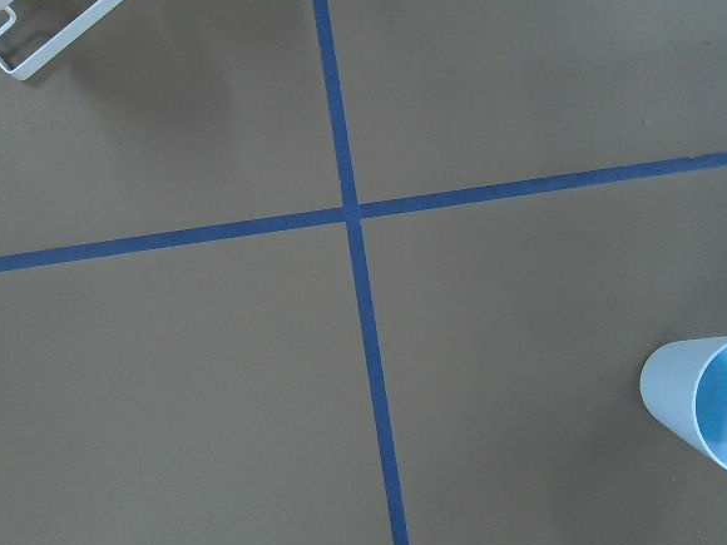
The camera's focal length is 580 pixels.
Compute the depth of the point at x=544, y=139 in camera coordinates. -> about 39.1 cm
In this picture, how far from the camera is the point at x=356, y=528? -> about 38.5 cm
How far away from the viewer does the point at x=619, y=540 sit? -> about 38.4 cm
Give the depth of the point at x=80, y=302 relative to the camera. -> about 38.9 cm
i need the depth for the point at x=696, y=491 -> about 38.5 cm
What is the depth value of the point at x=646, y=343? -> about 38.8 cm
